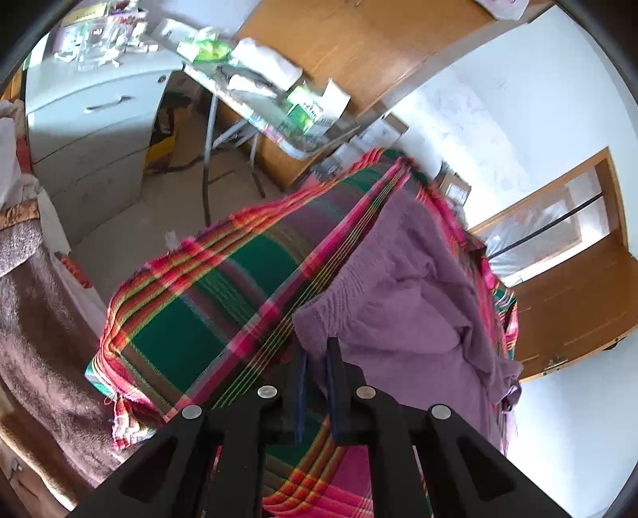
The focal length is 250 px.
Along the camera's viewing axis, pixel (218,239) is 15 cm out.
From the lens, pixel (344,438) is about 7 cm away.
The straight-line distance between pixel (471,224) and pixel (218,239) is 172 cm.
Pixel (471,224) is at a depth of 140 cm.
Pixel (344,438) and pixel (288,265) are 12 cm apart.
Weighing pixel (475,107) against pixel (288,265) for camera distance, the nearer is pixel (288,265).
